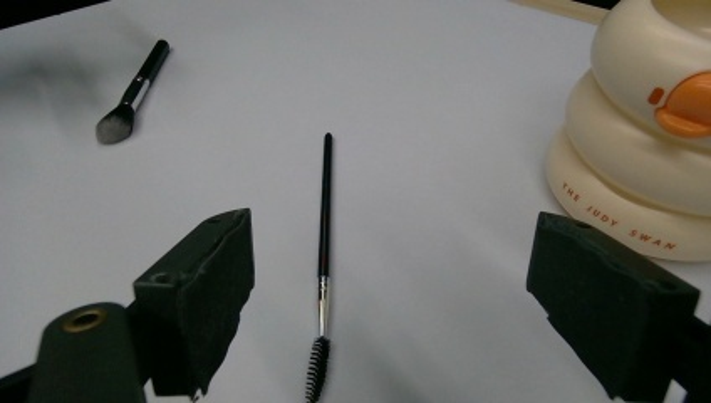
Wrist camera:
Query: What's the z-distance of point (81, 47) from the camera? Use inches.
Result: 15.6in
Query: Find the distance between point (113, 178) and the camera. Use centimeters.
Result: 24.9cm
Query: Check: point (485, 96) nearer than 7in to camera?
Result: no
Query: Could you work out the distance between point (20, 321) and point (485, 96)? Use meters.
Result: 0.315m
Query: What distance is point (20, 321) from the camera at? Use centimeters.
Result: 18.3cm
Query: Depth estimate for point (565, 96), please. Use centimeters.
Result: 26.7cm
